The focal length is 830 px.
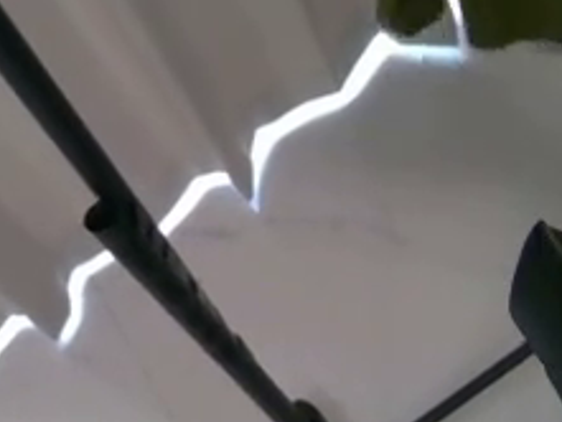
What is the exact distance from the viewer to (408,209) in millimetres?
1347

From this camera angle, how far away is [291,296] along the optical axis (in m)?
1.317

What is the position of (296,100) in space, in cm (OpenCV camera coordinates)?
(2.1, -19.1, 150.8)

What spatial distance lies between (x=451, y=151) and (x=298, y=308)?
0.349 metres

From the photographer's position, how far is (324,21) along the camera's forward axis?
4.738 ft

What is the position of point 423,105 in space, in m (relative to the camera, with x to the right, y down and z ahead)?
(0.226, -0.170, 1.446)

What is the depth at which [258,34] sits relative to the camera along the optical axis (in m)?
1.382

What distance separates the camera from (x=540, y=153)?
133.0cm

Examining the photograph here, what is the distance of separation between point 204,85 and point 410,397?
0.583 metres

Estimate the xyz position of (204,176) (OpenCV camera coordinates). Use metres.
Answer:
(-0.137, -0.058, 1.468)

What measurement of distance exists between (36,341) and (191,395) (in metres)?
0.329

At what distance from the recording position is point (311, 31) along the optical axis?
144.1 cm

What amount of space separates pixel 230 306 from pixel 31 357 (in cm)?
37.6

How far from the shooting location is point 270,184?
1.452 m

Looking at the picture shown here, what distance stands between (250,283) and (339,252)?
0.489 feet

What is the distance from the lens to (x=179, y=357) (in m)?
1.317

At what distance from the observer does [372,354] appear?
122.5 cm
